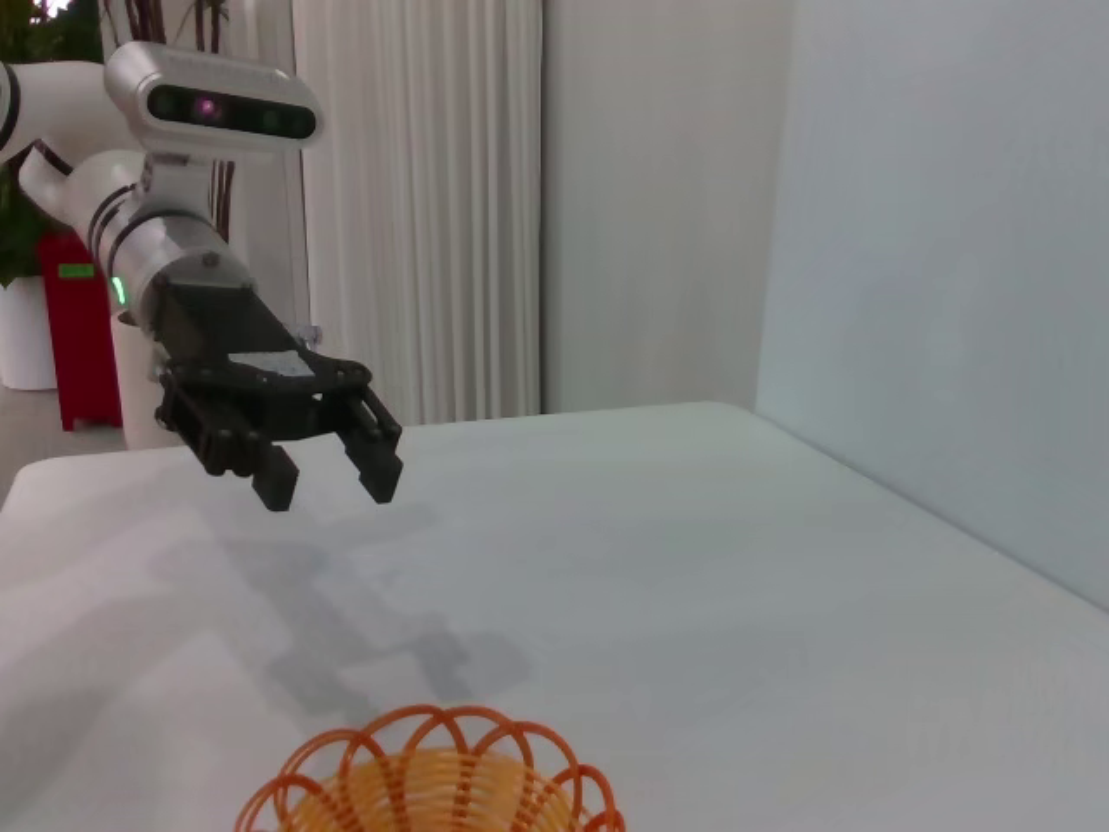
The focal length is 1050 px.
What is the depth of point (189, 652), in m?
0.53
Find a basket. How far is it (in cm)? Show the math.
Pixel: (472, 787)
Edge pixels: (283, 768), (593, 768)
Size in the image = 593 - 283 = 310 px
Real size: about 10.9 cm
Depth = focal length * real size / size in the image = 1050 * 10.9 / 310 = 36.9 cm
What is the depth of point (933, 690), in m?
0.50
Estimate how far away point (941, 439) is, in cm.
71.7
